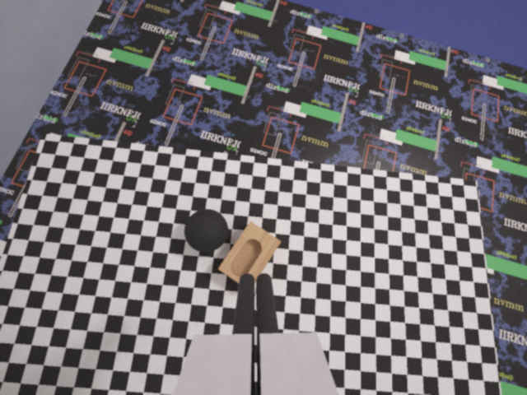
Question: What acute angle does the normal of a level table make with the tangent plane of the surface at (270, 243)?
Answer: 90°

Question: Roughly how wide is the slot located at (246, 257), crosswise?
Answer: 2.4 centimetres

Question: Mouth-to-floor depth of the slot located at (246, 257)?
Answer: 1.5 centimetres

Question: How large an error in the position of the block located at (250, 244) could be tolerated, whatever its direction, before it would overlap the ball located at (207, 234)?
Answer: 1.3 centimetres

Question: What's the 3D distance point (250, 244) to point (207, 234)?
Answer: 6.2 centimetres

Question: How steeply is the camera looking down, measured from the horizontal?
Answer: 76°

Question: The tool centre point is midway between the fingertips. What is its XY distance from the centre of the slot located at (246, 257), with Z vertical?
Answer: 1.8 centimetres

